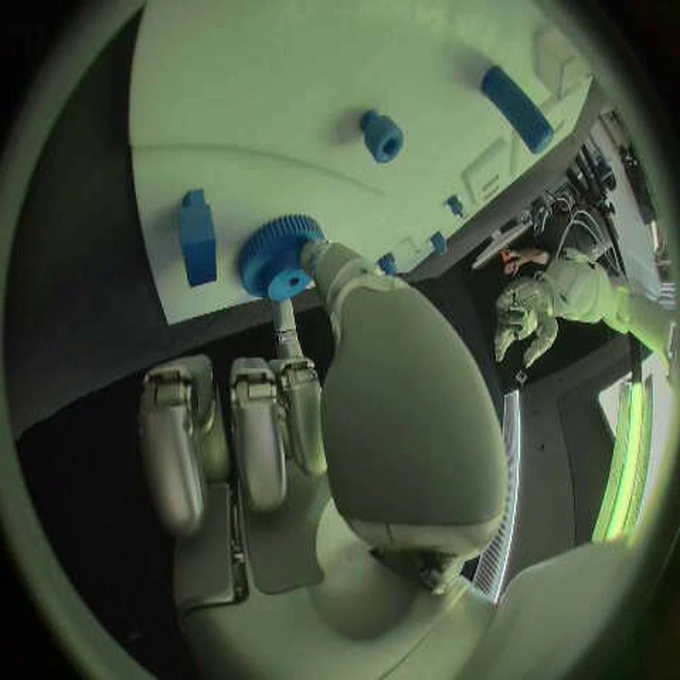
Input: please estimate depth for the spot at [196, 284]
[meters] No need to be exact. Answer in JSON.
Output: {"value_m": 0.07}
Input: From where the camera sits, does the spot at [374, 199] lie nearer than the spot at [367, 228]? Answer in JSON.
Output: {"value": true}
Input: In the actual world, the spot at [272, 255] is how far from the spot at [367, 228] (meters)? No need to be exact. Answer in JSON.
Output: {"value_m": 0.09}
